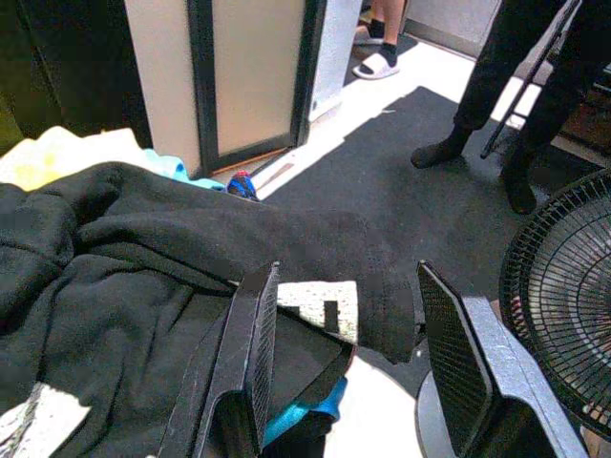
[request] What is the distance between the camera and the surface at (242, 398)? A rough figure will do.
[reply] 3 inches
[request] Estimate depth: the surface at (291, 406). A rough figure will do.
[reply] 8 inches
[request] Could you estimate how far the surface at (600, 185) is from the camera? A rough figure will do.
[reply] 17 inches
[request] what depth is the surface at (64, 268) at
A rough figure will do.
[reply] 7 inches
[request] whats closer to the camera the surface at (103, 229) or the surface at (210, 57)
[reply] the surface at (103, 229)
